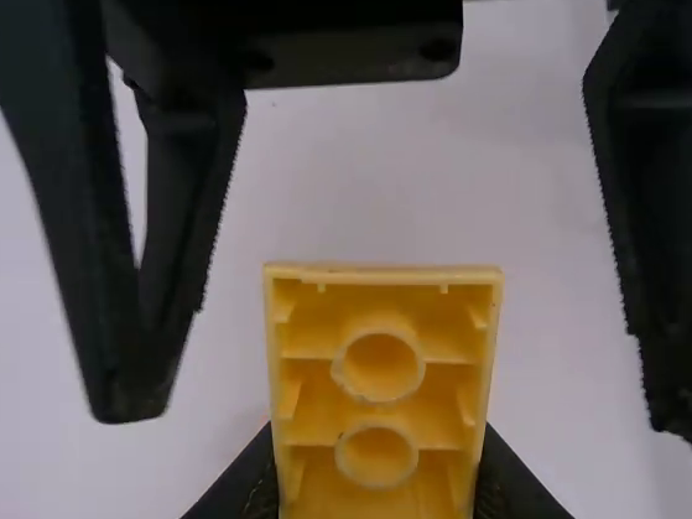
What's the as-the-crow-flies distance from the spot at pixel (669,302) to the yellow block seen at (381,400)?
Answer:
Around 4.6 centimetres.
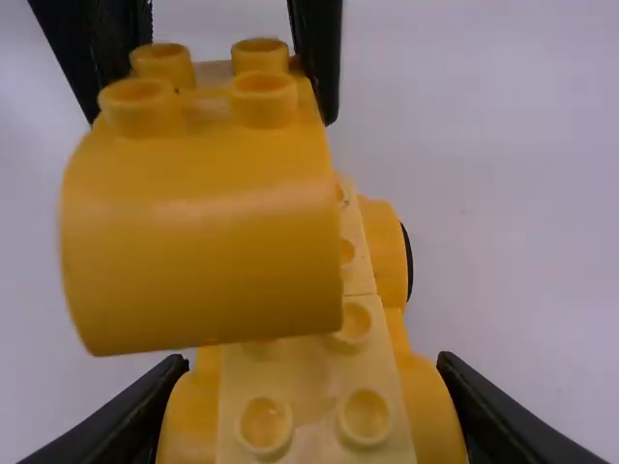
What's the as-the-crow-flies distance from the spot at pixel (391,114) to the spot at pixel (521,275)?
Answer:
Around 10.1 centimetres.
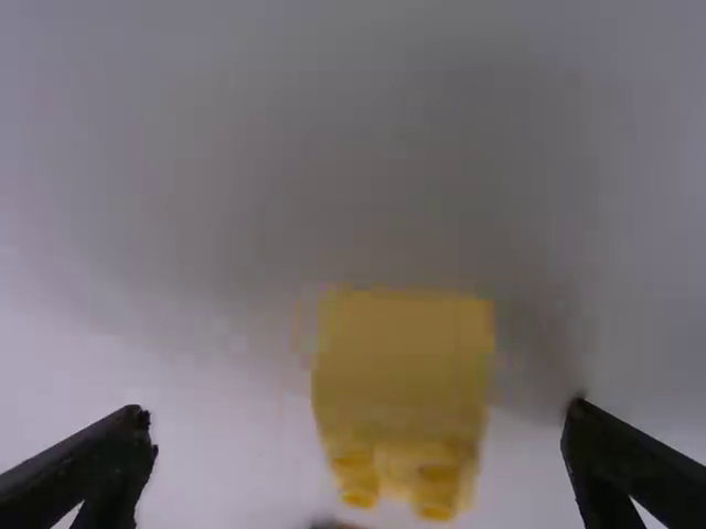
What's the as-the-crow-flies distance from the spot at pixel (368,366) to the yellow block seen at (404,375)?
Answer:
Around 0.7 centimetres.
